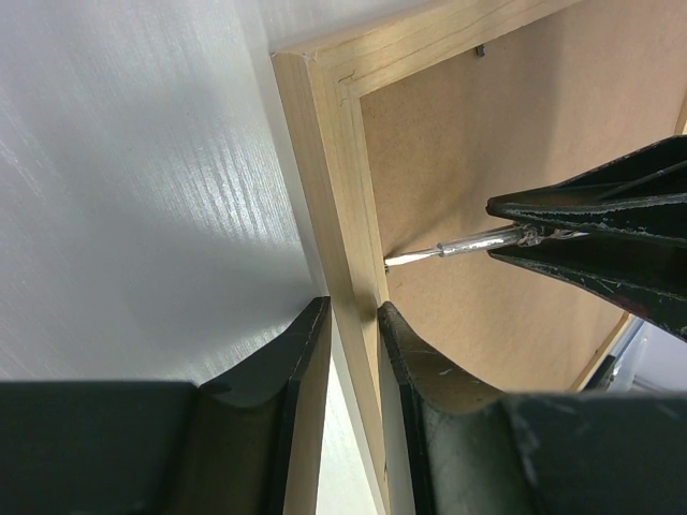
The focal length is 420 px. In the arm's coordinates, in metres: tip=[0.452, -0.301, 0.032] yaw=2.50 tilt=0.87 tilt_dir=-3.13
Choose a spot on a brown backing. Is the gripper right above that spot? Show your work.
Brown backing: pixel (578, 88)
Spot straight below the gripper: (351, 312)
Gap right in the picture ≈ 0.158 m
Gap up in the picture ≈ 0.073 m
Picture right, in the arm's axes = (cos(yaw), sin(yaw)) = (cos(2.50), sin(2.50)) = (-0.801, 0.598)
Picture up, in the arm's axes = (-sin(yaw), cos(yaw)) = (-0.598, -0.801)
Move = gap right × picture right + gap up × picture up = 0.158 × (-0.801, 0.598) + 0.073 × (-0.598, -0.801) = (-0.170, 0.036) m
Goal = tip + move = (0.452, -0.301) + (-0.170, 0.036) = (0.282, -0.265) m
Distance to move = √((-0.170)² + 0.036²) = 0.174 m
Lined up (within 0.02 m)? 0.174 ≥ 0.02, so no
